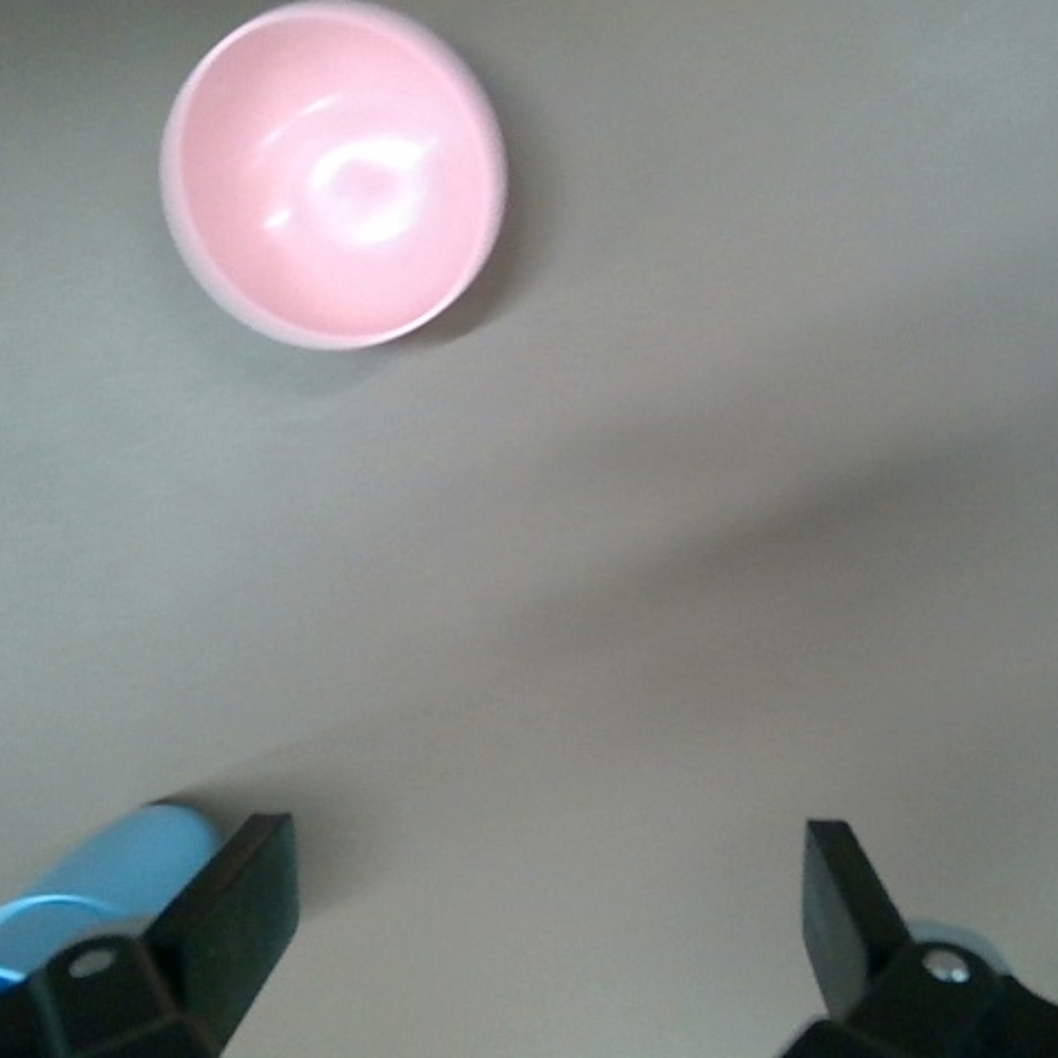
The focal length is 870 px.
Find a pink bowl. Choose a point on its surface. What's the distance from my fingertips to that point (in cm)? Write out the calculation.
Where the fingertips would meet: at (558, 840), depth ≈ 16.4 cm
Pink bowl: at (333, 152), depth ≈ 39.8 cm
Forward = object depth - fingertip depth = 39.8 - 16.4 = 23.4 cm
Right of the fingertips ≈ -12.0 cm
Down from the fingertips ≈ -23.3 cm
Straight-line distance = √(forward² + right² + down²) = √(23.4² + (-12.0)² + (-23.3)²) = 35.1 cm
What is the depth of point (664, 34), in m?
0.407
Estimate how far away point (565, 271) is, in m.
0.424
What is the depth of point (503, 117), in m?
0.409
